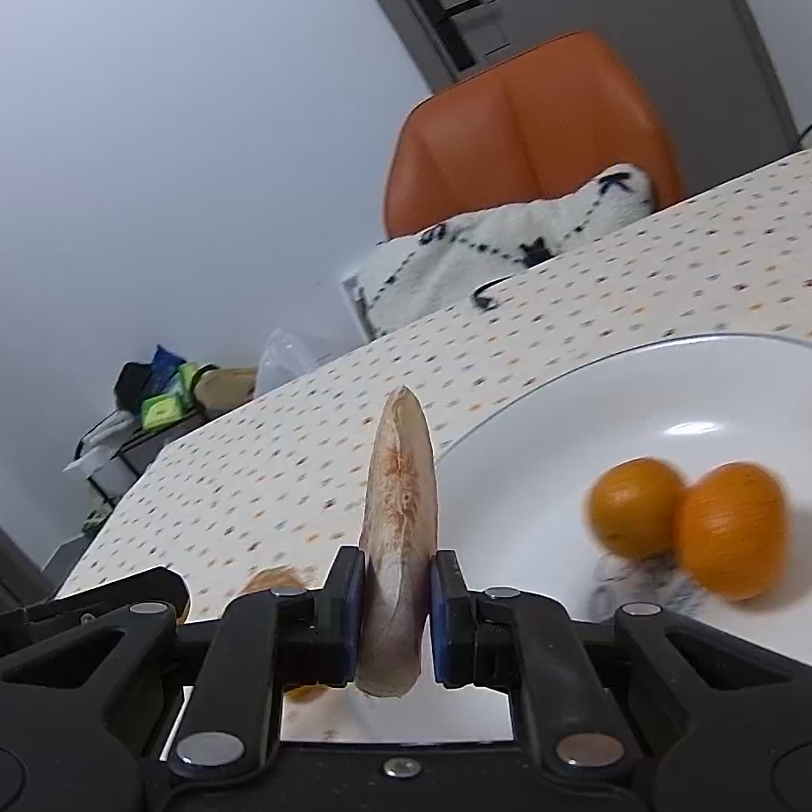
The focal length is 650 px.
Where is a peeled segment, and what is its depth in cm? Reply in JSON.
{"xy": [400, 501], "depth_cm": 13.5}
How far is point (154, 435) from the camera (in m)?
1.949
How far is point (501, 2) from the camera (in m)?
1.371
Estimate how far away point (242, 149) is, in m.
1.663
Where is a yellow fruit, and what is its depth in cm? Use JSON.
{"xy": [631, 506], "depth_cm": 19.9}
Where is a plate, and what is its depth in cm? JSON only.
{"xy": [698, 403], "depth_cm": 24.3}
